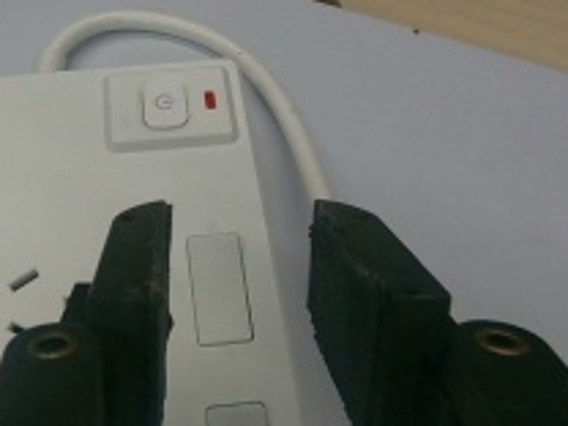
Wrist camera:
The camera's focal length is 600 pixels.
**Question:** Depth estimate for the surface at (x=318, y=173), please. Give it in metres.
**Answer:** 0.182

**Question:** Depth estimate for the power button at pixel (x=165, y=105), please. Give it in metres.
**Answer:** 0.173

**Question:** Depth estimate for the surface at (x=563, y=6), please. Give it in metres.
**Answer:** 0.287

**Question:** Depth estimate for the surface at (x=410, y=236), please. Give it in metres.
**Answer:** 0.195

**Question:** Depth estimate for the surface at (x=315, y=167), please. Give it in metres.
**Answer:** 0.183

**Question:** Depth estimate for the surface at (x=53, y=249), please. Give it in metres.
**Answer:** 0.149

